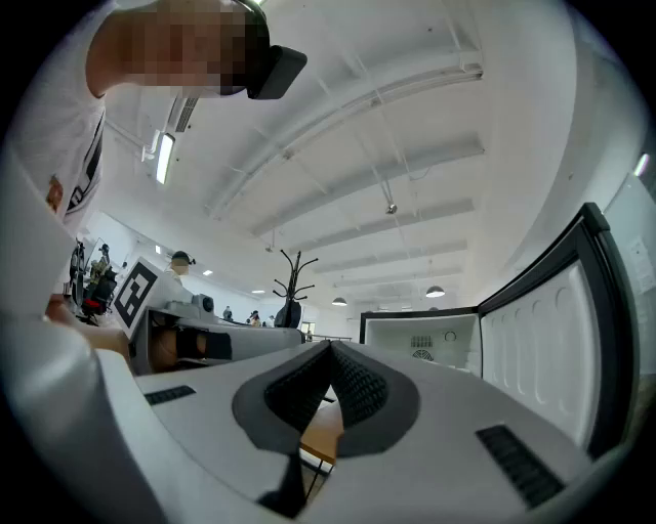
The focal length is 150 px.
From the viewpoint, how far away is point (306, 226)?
4269 millimetres

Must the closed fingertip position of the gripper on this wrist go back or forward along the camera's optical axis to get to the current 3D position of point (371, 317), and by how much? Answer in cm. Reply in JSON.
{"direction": "forward", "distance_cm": 55.9}

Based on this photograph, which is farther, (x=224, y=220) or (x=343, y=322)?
(x=343, y=322)

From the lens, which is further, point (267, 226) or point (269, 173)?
point (267, 226)

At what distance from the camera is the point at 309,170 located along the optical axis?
2.780 m

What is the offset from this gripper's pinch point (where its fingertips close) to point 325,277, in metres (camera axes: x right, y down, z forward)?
(-0.169, 0.662, 6.354)

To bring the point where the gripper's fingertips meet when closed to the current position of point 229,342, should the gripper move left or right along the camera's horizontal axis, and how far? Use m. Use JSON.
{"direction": "left", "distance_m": 0.067}

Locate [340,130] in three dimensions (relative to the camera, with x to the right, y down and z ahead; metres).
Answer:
(0.179, -2.093, 2.044)

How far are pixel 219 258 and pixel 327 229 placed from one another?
173.83 inches

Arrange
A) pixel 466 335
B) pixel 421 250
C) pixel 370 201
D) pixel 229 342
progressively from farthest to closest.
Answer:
pixel 421 250
pixel 370 201
pixel 466 335
pixel 229 342

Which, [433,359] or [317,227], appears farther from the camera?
[317,227]

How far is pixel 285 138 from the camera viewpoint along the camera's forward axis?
7.092 ft

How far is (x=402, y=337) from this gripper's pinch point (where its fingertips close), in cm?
69.2

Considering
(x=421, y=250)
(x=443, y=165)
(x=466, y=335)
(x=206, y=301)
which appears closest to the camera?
(x=206, y=301)

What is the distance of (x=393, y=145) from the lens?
2.148m

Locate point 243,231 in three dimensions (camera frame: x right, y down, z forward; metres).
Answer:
(-2.638, -0.894, 4.343)

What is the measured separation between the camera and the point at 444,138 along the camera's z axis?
182.4 cm

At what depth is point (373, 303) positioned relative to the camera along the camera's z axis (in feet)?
21.329

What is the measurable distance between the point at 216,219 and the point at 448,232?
6414mm

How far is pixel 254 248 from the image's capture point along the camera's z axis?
16.125 ft

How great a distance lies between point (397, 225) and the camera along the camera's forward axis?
359.7 centimetres

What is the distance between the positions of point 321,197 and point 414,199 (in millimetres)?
2061

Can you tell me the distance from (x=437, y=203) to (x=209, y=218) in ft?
19.695

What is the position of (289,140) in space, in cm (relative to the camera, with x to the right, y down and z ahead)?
(-66.9, -201.2, 216.2)

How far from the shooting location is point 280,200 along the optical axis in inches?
138.52

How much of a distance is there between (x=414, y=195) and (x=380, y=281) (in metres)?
3.578

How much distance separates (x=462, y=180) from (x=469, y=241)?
209.7cm
